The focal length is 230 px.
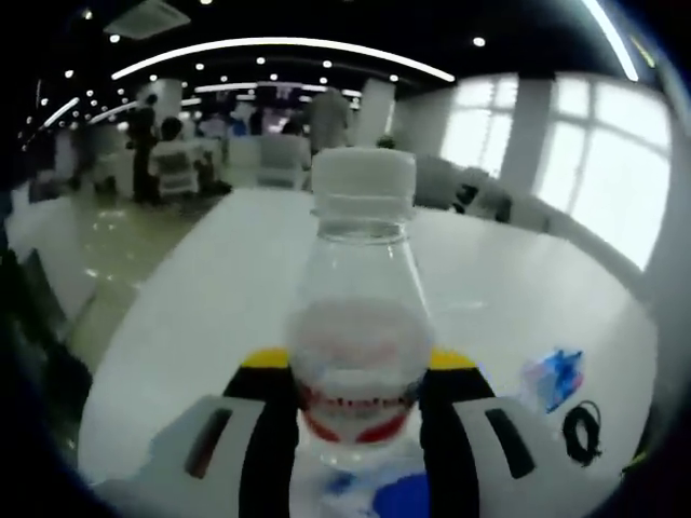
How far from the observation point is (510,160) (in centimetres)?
236.8

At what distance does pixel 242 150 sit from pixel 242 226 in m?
3.386

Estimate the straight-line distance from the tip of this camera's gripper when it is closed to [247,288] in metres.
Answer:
0.269

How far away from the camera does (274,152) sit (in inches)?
73.13

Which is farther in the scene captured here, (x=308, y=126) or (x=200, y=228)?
(x=308, y=126)

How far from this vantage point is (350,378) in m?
0.067

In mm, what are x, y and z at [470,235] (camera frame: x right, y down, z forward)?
(417, -63, 756)

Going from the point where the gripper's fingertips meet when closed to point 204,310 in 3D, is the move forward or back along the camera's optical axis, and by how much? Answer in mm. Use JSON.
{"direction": "forward", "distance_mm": 149}

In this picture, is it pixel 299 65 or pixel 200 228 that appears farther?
pixel 299 65

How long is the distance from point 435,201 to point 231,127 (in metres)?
2.810

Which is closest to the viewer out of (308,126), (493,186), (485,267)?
(485,267)

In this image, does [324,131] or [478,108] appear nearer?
[324,131]

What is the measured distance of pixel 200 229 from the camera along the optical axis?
18.30 inches

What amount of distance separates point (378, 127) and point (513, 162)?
3.304 meters

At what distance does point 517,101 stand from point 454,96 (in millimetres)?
1658

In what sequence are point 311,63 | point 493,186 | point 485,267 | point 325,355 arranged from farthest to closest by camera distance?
point 311,63 → point 493,186 → point 485,267 → point 325,355

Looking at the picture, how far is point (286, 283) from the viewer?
0.368 meters

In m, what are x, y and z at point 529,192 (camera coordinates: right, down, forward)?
(2.118, -0.734, 2.119)

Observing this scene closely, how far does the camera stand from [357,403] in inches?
2.67

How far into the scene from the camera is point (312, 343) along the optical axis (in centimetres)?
7.1

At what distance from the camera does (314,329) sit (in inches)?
2.79

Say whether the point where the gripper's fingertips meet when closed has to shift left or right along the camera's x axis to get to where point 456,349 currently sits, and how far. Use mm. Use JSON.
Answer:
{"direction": "right", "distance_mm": 153}

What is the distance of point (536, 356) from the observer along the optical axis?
28.1 centimetres

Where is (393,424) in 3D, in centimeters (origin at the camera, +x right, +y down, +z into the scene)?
(1.6, 7.2, 7.6)

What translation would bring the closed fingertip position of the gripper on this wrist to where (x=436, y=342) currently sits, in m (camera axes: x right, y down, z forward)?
(0.123, 0.081, 0.179)

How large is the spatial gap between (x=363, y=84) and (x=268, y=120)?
323.3 cm

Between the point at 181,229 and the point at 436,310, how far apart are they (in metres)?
2.567
